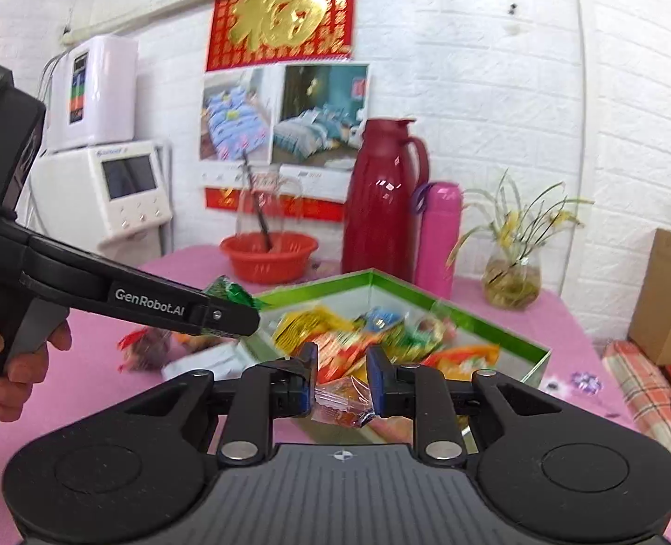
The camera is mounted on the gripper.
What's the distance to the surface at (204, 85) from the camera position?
~70.3 centimeters
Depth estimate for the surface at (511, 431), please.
~5.6 centimeters
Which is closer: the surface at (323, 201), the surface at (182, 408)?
the surface at (182, 408)
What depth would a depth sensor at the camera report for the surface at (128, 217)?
~69.8 centimeters
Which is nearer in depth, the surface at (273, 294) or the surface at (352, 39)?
the surface at (273, 294)
